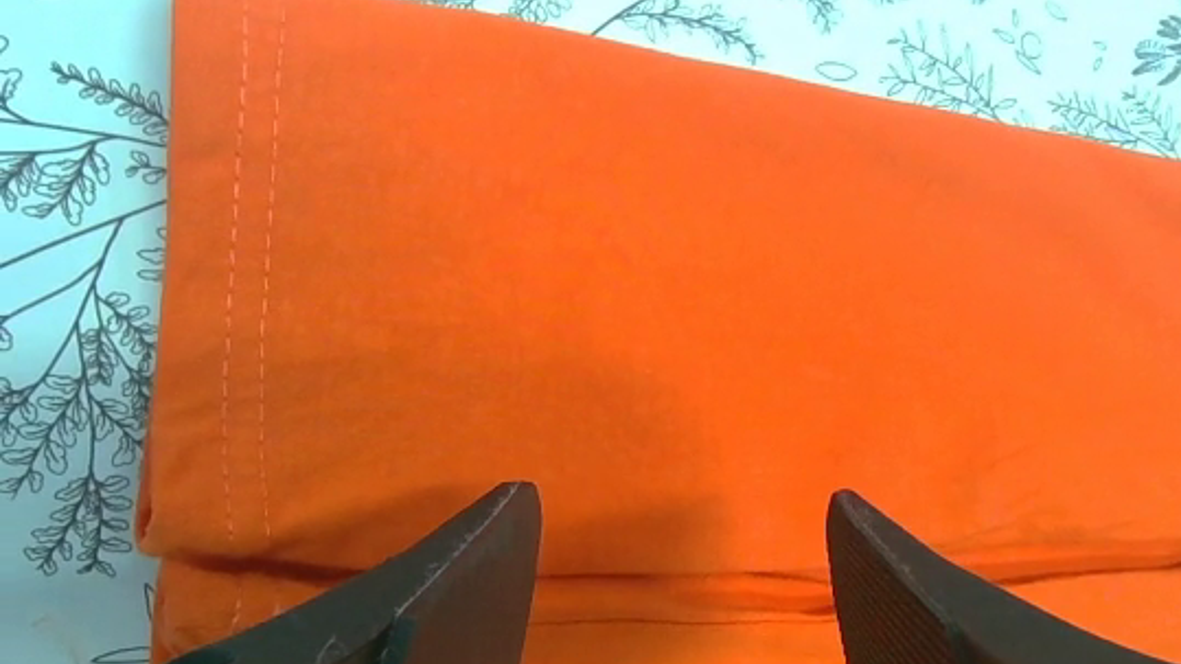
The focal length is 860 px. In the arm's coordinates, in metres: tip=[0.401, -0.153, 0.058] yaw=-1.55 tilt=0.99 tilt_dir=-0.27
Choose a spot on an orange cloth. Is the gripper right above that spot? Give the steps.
Orange cloth: pixel (693, 296)
Going straight down, the gripper lands at: (615, 495)
Error right in the picture ≈ 0.018 m
Error up in the picture ≈ 0.044 m
Picture right, in the arm's axes = (cos(yaw), sin(yaw)) = (cos(-1.55), sin(-1.55)) = (0.021, -1.000)
Picture up, in the arm's axes = (-sin(yaw), cos(yaw)) = (1.000, 0.021)
Move = error right × picture right + error up × picture up = 0.018 × (0.021, -1.000) + 0.044 × (1.000, 0.021) = (0.044, -0.017) m
Goal = tip + move = (0.401, -0.153) + (0.044, -0.017) = (0.445, -0.170) m
Distance to move = √(0.044² + (-0.017)²) = 0.047 m
Lined up (within 0.02 m)? 0.047 ≥ 0.02, so no
